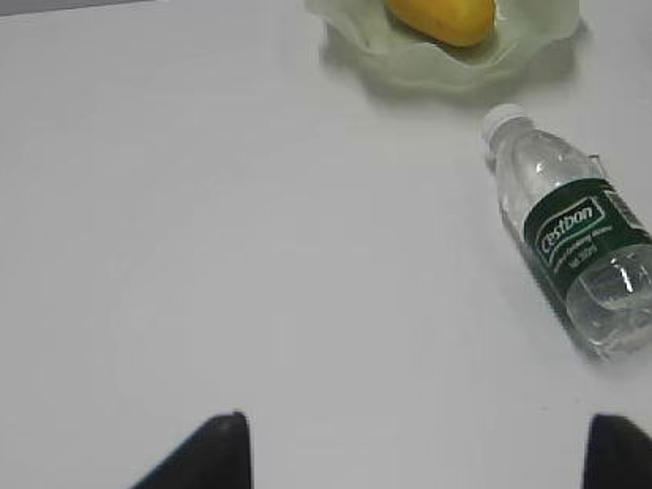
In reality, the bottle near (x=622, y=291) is 0.054 m wide.
